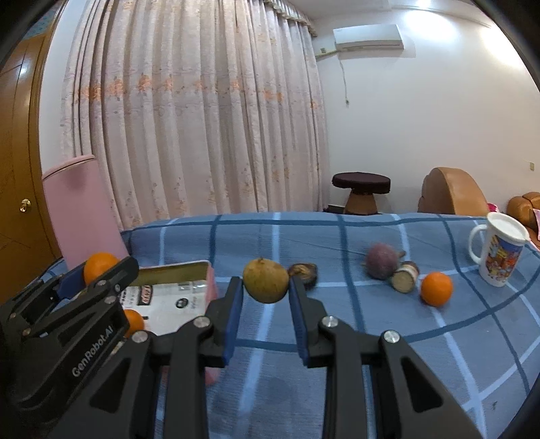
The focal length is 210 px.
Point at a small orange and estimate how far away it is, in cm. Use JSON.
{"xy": [435, 291], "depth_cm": 17.5}
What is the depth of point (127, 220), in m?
0.858
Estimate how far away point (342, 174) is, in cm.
200.9
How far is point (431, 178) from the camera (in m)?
1.186
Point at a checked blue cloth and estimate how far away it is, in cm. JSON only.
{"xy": [276, 404], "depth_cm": 12.1}
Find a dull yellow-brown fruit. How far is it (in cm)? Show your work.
Pixel: (265, 278)
Edge pixels: (258, 301), (272, 260)
Size in pixels = √((272 − 258)² + (301 − 260)²) = 43 px
True size ≈ 2.5 cm
Depth = focal length × true size / size in pixels = 210 × 2.5 / 43 = 12.2 cm
